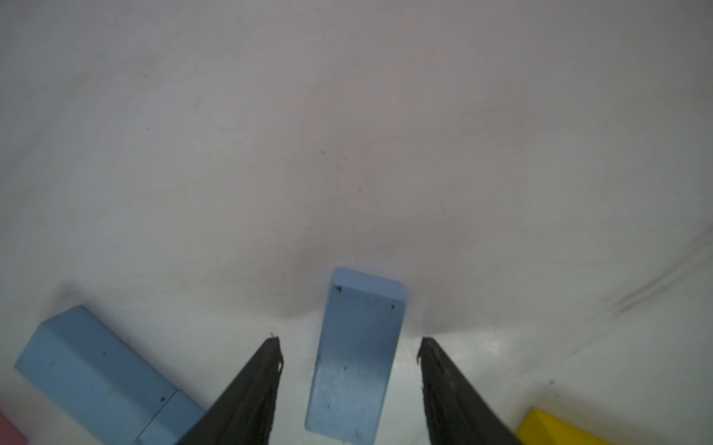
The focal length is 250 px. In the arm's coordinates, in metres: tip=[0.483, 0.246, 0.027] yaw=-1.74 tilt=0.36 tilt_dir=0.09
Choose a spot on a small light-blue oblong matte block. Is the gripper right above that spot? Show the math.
Small light-blue oblong matte block: pixel (358, 346)
Going straight down, the gripper lands at: (349, 355)
Error right in the image ~ 0.003 m
Error up in the image ~ 0.005 m
Image right, in the arm's axes = (cos(yaw), sin(yaw)) = (cos(-1.74), sin(-1.74)) = (-0.168, -0.986)
Image up, in the arm's axes = (-sin(yaw), cos(yaw)) = (0.986, -0.168)
Move = error right * image right + error up * image up = 0.003 * (-0.168, -0.986) + 0.005 * (0.986, -0.168) = (0.004, -0.004) m
New position = tip + move = (0.483, 0.246) + (0.004, -0.004) = (0.487, 0.242) m
Distance to move = sqrt(0.004**2 + (-0.004)**2) = 0.006 m
Lined up (within 0.02 m)? 0.006 < 0.02, so yes
